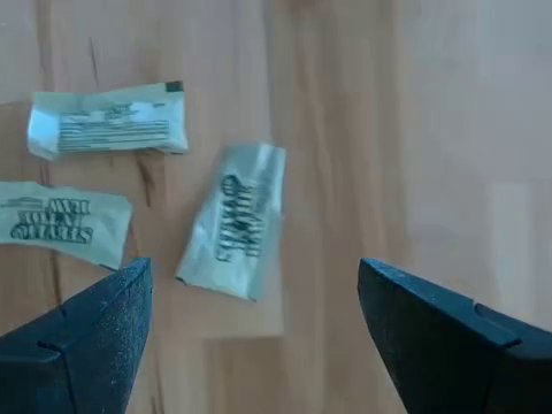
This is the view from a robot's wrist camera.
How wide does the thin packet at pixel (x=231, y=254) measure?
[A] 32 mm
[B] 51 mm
[A] 32 mm
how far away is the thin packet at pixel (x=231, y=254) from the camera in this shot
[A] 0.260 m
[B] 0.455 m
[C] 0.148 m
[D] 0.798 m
[C] 0.148 m
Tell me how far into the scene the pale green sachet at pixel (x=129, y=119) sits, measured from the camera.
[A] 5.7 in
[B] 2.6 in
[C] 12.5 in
[A] 5.7 in
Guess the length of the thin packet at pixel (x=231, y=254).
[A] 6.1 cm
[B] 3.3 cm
[A] 6.1 cm
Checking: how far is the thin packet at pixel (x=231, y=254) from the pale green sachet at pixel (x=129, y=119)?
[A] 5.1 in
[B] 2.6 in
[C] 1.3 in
[B] 2.6 in
